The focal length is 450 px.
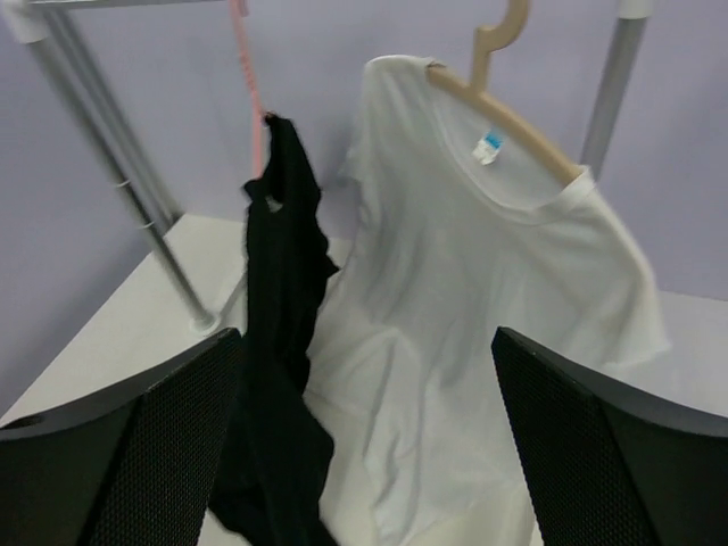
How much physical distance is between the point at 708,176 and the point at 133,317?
923 mm

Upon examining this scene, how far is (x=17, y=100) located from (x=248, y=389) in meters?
0.683

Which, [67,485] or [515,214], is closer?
[67,485]

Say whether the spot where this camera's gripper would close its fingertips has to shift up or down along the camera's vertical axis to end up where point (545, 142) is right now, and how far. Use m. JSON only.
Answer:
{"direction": "up", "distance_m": 0.120}

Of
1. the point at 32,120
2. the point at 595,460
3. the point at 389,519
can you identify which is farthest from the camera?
the point at 32,120

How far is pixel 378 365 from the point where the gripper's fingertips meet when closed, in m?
0.549

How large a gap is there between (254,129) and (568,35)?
19.37 inches

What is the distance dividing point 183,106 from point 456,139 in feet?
1.815

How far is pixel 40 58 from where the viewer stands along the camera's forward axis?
0.415 meters

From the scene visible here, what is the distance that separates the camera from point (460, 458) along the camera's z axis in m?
0.581

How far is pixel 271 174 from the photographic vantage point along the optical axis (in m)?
0.435

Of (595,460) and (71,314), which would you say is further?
(71,314)

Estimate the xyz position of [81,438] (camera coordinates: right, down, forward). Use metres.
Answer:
(-0.045, 0.025, 0.068)

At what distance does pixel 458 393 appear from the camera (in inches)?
25.17

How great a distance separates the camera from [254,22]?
2.009ft

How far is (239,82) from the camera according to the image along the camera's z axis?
0.695 meters

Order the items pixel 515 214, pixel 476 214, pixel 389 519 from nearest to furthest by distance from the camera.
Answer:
pixel 515 214 < pixel 476 214 < pixel 389 519

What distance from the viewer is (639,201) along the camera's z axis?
2.060ft

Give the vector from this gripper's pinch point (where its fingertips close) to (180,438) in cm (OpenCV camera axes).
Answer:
(-4.2, 1.8, -4.6)

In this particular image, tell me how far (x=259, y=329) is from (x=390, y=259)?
1.174 ft

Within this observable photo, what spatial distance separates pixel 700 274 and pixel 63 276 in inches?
42.31

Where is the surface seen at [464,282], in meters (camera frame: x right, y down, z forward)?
(0.115, 0.006, 0.532)

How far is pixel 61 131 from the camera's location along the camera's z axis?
747 millimetres

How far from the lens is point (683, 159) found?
566 mm

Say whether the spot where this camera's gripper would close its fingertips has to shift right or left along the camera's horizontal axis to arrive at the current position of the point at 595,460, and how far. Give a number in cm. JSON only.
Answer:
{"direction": "right", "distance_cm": 4.4}

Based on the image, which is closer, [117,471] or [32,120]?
[117,471]

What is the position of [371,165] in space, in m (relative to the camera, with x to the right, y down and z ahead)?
(0.004, -0.153, 0.605)
